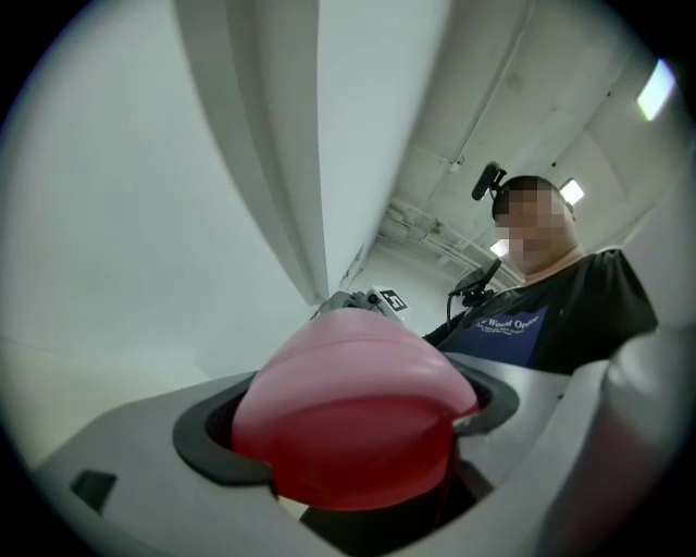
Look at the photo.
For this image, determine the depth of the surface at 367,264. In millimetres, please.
approx. 2829 mm
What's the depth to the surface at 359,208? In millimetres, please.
approx. 968 mm
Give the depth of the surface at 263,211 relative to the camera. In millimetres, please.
approx. 512 mm
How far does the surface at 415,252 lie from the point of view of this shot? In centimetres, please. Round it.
approx. 300 cm
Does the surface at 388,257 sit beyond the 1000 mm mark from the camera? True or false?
true
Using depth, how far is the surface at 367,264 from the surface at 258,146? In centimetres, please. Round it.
approx. 255 cm
